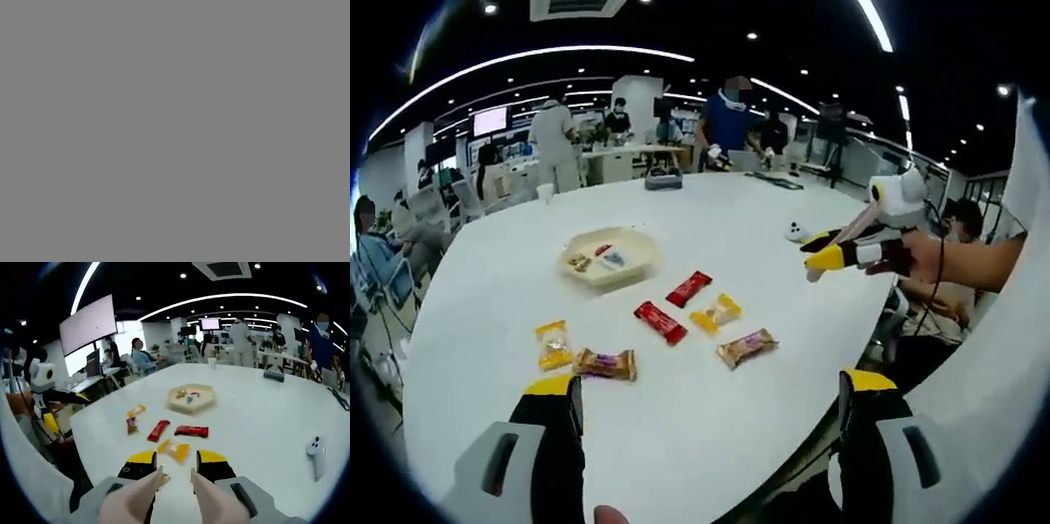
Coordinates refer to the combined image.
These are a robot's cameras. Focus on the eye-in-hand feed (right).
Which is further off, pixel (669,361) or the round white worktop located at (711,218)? the round white worktop located at (711,218)
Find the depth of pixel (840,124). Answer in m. about 1.384 m
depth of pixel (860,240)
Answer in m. about 0.238 m
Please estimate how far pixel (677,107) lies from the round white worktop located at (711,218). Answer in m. about 5.850 m
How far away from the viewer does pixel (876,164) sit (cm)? about 410.2 cm
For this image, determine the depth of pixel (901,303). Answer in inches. about 27.5 in
